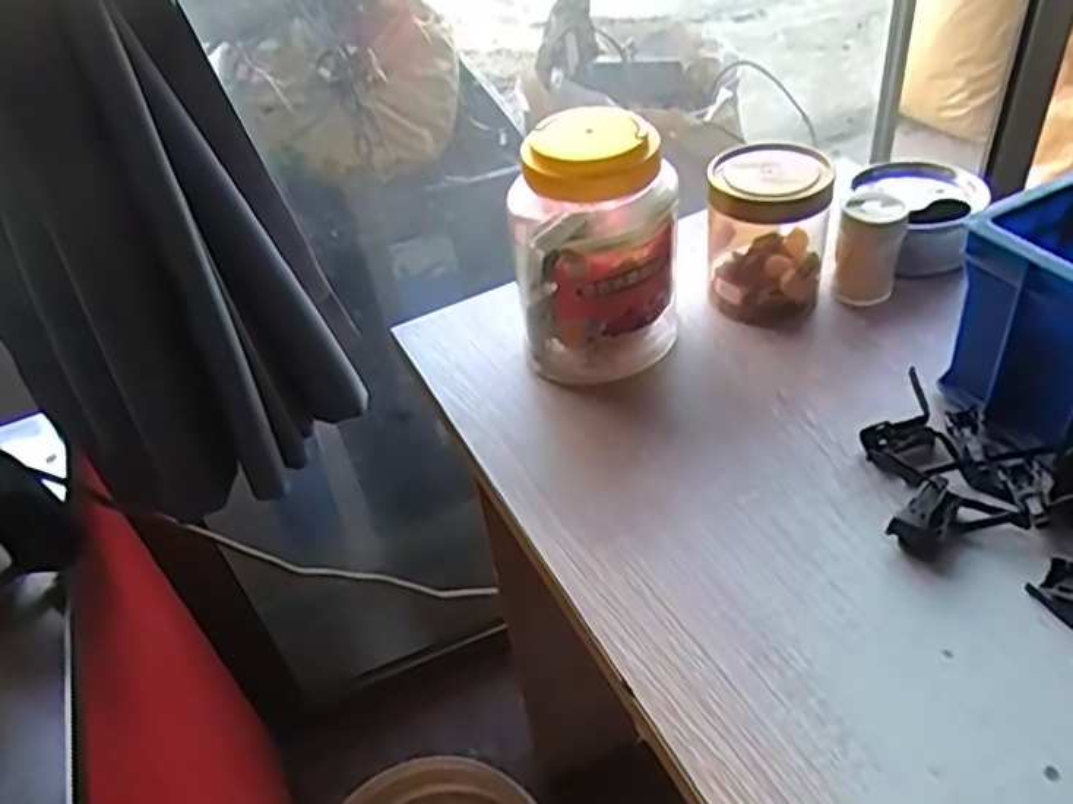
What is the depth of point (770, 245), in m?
0.592
